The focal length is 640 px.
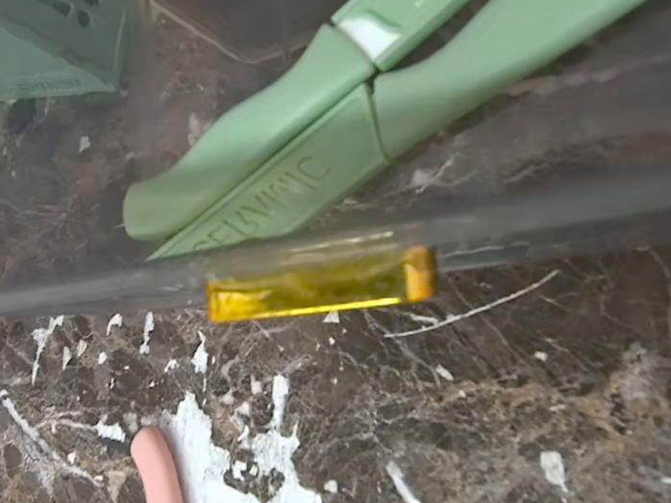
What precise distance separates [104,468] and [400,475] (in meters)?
0.160

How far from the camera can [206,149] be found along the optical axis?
180 mm

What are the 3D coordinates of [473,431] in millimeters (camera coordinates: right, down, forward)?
(47, 59, 230)

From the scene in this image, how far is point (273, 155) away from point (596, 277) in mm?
117

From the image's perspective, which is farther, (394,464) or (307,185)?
(394,464)

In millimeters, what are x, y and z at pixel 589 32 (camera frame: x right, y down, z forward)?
(55, -45, 147)

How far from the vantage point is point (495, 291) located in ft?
0.767

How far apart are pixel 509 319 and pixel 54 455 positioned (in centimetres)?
24.8

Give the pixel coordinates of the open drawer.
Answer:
(666, 186)

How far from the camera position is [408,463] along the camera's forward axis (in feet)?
0.788

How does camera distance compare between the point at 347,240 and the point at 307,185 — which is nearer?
the point at 347,240

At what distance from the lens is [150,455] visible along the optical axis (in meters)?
0.284

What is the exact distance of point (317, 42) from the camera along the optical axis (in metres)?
0.167

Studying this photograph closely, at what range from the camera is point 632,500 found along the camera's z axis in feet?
0.673

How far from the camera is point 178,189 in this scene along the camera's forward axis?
0.599ft

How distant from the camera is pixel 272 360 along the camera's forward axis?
275 millimetres

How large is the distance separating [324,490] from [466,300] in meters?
0.090
